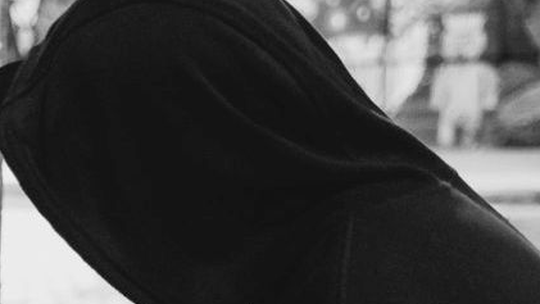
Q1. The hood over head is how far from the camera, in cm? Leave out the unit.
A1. 138

